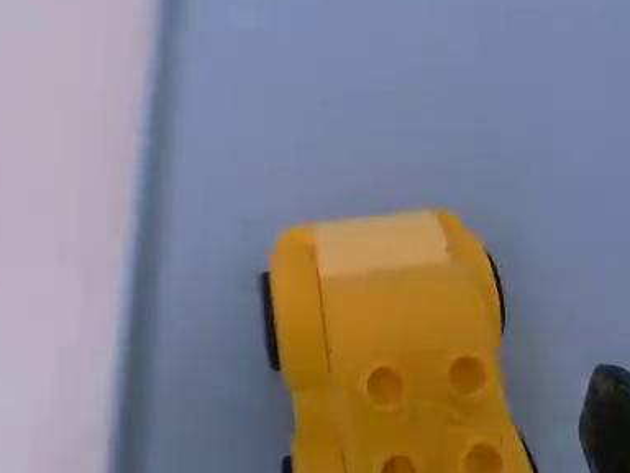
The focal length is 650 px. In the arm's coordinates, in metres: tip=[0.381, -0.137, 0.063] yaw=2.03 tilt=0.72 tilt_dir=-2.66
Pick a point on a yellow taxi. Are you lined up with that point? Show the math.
Yellow taxi: at (404, 378)
Spot straight below the gripper: (277, 383)
Error right in the picture ≈ 0.027 m
Error up in the picture ≈ 0.002 m
Picture right, in the arm's axes = (cos(yaw), sin(yaw)) = (cos(2.03), sin(2.03)) = (-0.443, 0.896)
Picture up, in the arm's axes = (-sin(yaw), cos(yaw)) = (-0.896, -0.443)
Move = error right * picture right + error up * picture up = 0.027 * (-0.443, 0.896) + 0.002 * (-0.896, -0.443) = (-0.014, 0.023) m
New position = tip + move = (0.381, -0.137) + (-0.014, 0.023) = (0.367, -0.114) m
Length of the move = sqrt((-0.014)^2 + 0.023^2) = 0.027 m
Lined up (within 0.02 m)? 0.027 >= 0.02, so no
